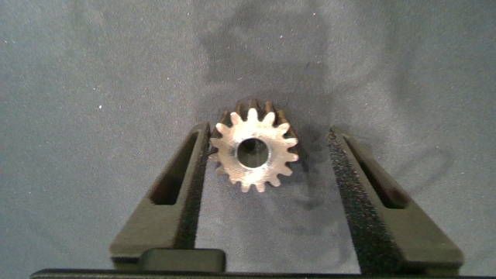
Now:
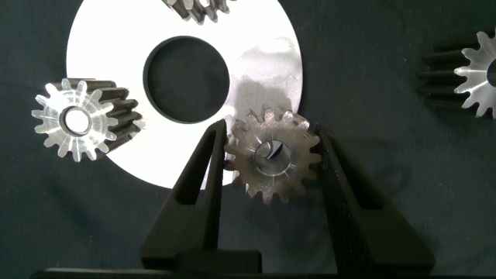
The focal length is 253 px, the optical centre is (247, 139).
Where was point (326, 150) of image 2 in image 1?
on the gripper
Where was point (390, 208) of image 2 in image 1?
on the gripper
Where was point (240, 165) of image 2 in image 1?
moved
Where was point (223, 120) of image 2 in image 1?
moved
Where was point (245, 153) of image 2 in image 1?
moved
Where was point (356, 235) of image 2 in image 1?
on the gripper
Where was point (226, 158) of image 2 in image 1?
on the gripper
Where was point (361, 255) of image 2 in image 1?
on the gripper
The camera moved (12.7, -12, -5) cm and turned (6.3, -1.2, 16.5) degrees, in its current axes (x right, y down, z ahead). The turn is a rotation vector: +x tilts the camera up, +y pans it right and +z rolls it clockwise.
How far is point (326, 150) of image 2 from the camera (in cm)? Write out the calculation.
Match in image 1: it moves with the camera, so can't triangulate
Depth ≈ 10.1 cm
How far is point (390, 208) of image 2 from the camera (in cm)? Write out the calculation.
Match in image 1: it moves with the camera, so can't triangulate
Depth ≈ 7.7 cm
